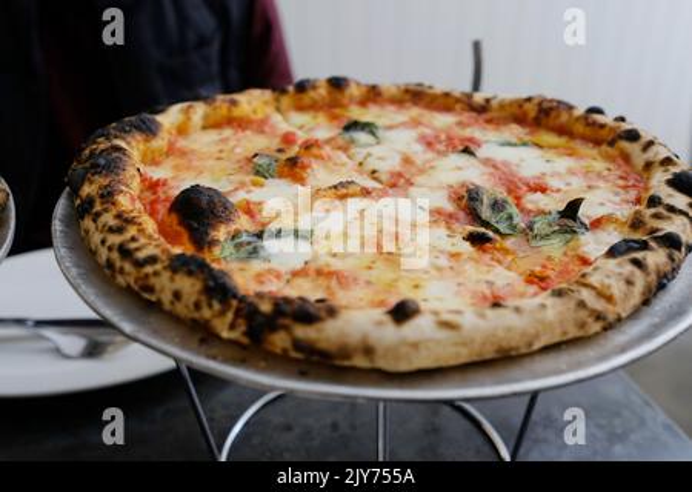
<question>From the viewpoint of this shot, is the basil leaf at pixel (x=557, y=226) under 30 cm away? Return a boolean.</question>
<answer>false</answer>
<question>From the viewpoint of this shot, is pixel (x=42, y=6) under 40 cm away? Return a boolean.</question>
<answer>false</answer>
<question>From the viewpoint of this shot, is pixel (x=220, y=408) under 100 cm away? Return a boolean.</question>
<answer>true</answer>
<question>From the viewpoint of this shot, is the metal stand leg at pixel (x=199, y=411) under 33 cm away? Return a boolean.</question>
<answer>false</answer>
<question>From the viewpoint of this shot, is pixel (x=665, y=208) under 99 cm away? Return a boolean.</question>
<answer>true</answer>
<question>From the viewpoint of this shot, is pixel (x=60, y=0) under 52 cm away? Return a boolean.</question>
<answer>false</answer>
